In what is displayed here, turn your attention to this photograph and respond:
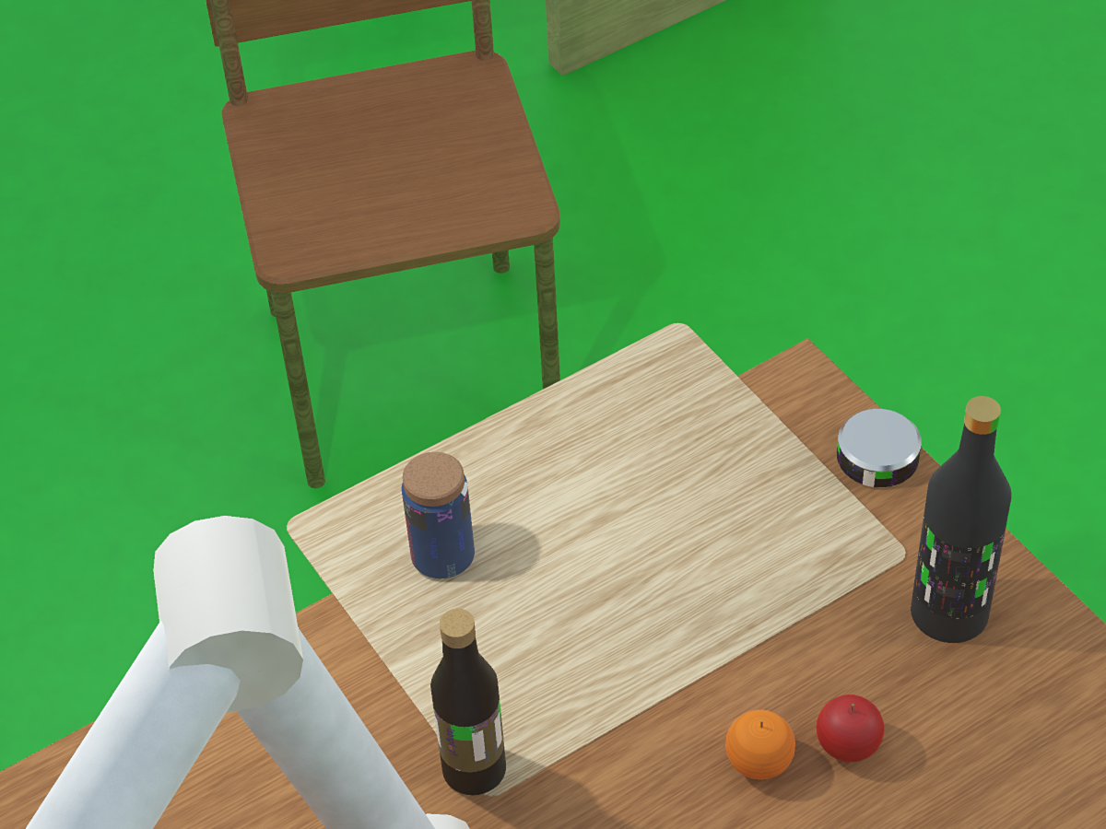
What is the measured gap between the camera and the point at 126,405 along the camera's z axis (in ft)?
11.60

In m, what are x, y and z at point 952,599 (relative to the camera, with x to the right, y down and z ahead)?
(0.378, 0.175, 2.081)

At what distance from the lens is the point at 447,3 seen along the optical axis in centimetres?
327.5

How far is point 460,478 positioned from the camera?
2120 mm

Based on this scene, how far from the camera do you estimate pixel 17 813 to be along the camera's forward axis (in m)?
2.05

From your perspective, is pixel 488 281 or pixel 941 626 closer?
pixel 941 626

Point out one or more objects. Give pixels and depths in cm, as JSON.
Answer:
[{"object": "can", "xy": [878, 448], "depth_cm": 225.3}, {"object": "jar", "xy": [438, 515], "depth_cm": 212.2}]

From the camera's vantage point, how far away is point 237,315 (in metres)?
3.66

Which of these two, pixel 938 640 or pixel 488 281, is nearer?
pixel 938 640

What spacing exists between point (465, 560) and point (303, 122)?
1.26 meters

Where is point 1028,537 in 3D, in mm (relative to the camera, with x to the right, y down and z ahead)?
(711, 184, 3294)

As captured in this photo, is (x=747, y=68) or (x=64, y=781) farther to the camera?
(x=747, y=68)

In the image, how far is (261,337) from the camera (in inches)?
142.72

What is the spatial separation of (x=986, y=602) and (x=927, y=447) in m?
1.33

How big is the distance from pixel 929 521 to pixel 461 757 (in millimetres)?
481

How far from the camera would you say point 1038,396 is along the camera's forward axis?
347.7 cm

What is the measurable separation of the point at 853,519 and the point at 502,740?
1.500 feet

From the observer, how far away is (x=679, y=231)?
375.2cm
